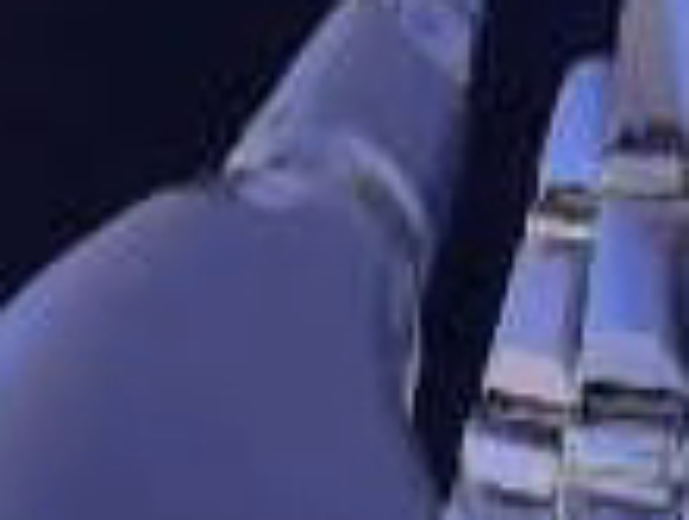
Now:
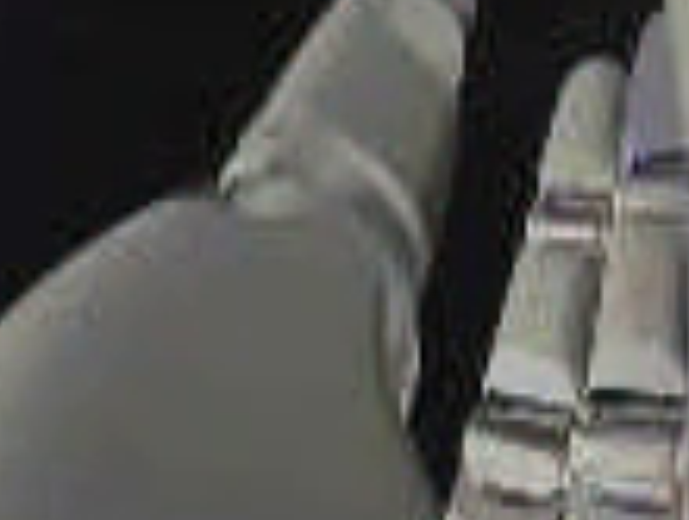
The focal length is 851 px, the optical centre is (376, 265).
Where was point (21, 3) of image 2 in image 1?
[104, 81]
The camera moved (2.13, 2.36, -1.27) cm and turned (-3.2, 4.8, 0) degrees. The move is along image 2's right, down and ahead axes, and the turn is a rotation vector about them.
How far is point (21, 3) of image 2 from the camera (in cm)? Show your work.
Same point in image 1: (104, 81)
Lens distortion: too large to triangulate
Estimated depth ≈ 100.5 cm
